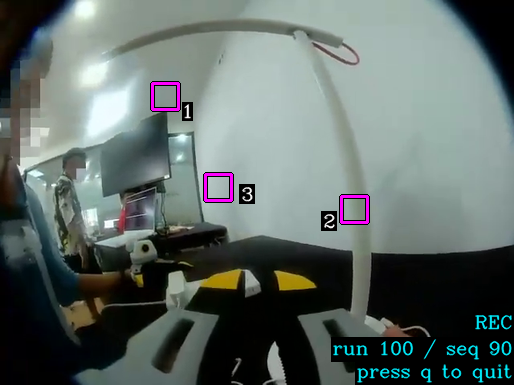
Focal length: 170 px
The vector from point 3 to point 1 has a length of 140.2 cm.
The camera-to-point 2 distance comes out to 12.0 cm.
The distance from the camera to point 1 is 164.2 cm.
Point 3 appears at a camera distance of 161.2 cm.
